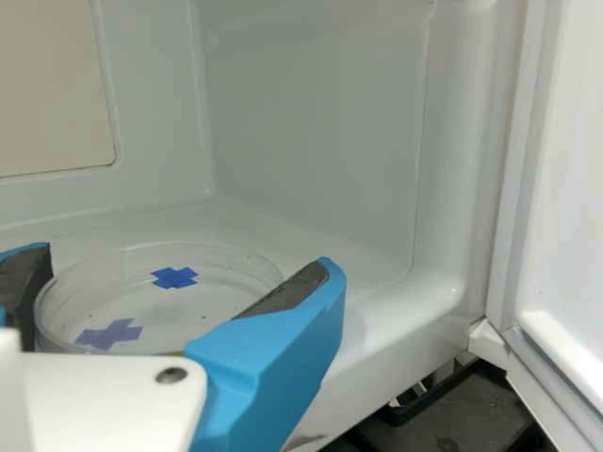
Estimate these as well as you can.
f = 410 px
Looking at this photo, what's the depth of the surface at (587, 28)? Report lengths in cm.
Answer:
I'd say 13.1 cm.
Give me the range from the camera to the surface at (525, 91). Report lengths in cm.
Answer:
16.5 cm from the camera.
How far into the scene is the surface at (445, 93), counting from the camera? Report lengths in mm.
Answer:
Close to 193 mm.
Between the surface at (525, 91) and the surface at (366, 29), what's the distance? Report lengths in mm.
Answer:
Just about 96 mm.
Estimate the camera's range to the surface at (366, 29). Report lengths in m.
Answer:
0.224 m.
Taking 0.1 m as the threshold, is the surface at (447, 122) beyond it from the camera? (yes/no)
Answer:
yes
